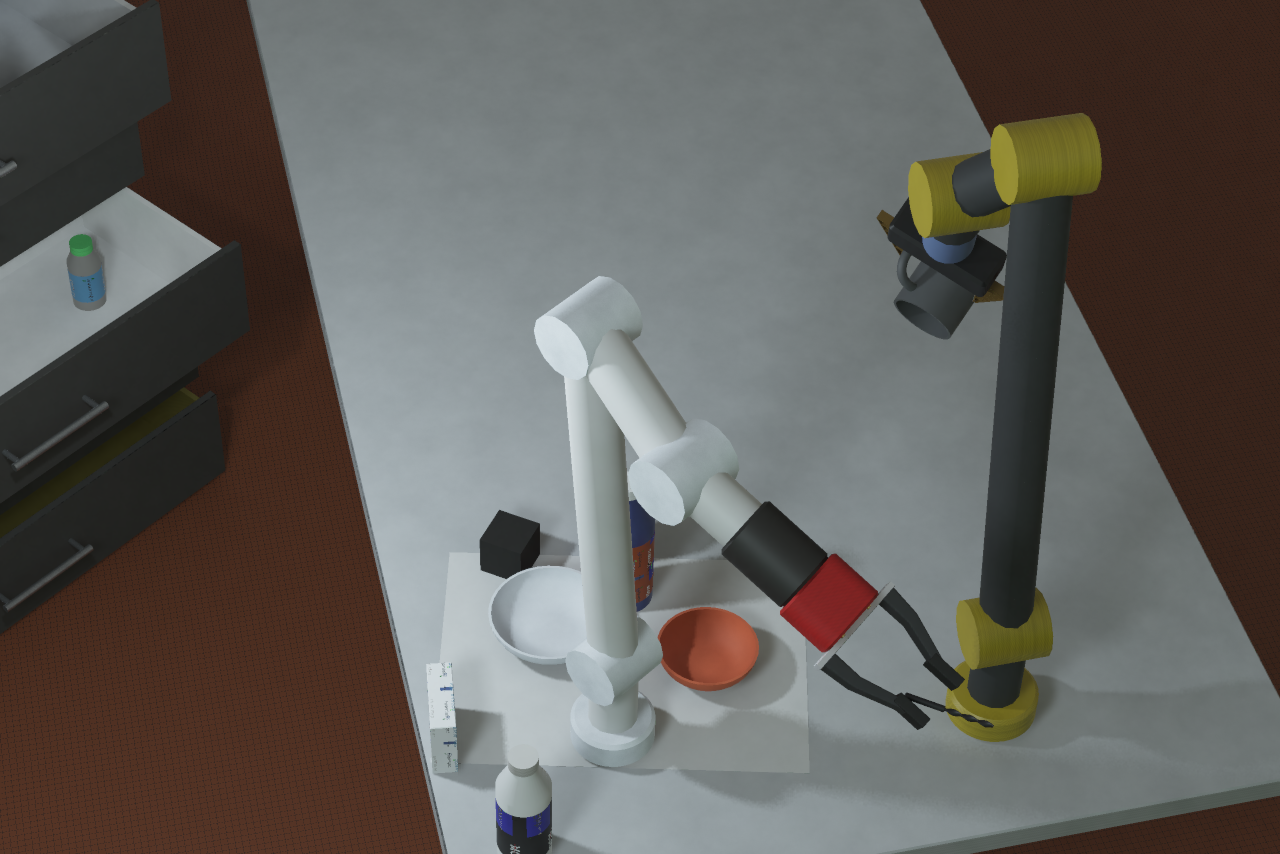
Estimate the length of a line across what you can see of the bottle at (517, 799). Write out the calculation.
Physical size ≈ 5.4 cm
Edge pixels: (495, 799), (551, 799)
Apparent size = 551 - 495 = 56 px
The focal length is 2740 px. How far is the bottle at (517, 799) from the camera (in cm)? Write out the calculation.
Depth = focal length · physical size / apparent size = 2740 · 5.4 / 56 = 264.2 cm
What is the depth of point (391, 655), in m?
3.707
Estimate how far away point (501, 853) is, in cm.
270.7
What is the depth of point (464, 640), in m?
2.917
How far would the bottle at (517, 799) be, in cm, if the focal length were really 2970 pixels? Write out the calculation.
Depth = focal length · physical size / apparent size = 2970 · 5.4 / 56 = 286.4 cm
